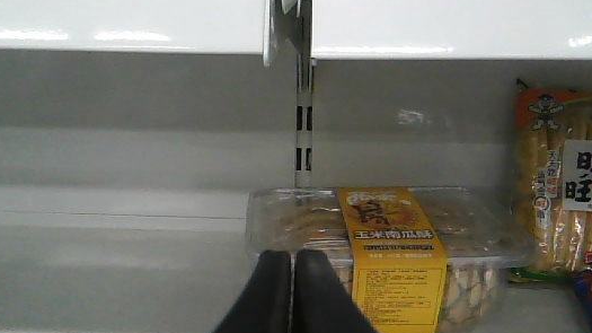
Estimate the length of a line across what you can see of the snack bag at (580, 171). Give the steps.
Real size ~ 17.7 cm
Edges: (578, 270), (583, 92)
Size in the image = sqrt((583 - 578)**2 + (270 - 92)**2) = 178 px
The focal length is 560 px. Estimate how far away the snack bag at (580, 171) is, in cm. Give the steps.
Depth = focal length * real size / size in the image = 560 * 17.7 / 178 = 55.7 cm
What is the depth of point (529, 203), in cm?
56.4
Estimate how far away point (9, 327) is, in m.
0.501
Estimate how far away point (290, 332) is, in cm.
9.8
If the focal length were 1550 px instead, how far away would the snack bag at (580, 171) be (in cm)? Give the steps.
Depth = focal length * real size / size in the image = 1550 * 17.7 / 178 = 154.1 cm
